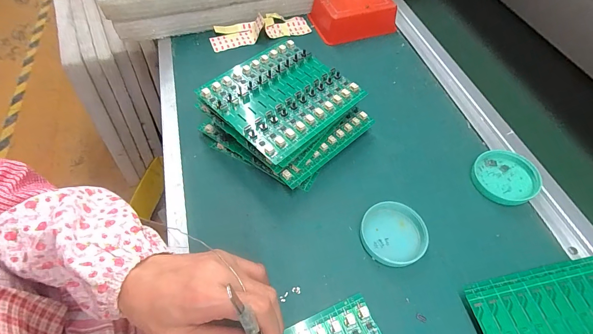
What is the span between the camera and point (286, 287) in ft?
0.936

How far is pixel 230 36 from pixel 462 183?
401mm

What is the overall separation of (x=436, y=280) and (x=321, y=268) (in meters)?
0.111

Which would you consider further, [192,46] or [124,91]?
[124,91]

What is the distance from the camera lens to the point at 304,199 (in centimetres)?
33.6

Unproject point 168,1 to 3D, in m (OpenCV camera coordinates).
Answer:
(-0.188, -0.243, 0.447)

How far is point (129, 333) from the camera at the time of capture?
0.364 m

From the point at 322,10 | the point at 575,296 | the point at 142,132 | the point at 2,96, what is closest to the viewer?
the point at 575,296

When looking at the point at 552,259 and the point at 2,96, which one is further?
the point at 2,96

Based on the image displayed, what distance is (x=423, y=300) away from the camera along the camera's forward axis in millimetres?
281

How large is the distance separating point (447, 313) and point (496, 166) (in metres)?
0.187

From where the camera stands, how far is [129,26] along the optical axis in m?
0.454

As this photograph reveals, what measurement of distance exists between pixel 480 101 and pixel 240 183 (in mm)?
343

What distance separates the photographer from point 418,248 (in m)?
0.306

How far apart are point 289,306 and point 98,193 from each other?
218mm

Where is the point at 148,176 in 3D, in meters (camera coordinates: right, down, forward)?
(-0.543, 0.035, 1.119)

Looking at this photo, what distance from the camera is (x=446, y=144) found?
38.5 centimetres

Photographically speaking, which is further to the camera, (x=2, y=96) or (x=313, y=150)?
(x=2, y=96)

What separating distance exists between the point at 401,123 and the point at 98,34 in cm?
85.3

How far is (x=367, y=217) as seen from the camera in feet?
1.052

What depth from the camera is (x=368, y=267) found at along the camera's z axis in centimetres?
29.8

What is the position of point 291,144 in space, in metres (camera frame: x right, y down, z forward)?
(-0.005, -0.022, 0.302)

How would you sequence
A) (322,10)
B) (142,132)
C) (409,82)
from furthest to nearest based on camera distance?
(142,132)
(322,10)
(409,82)
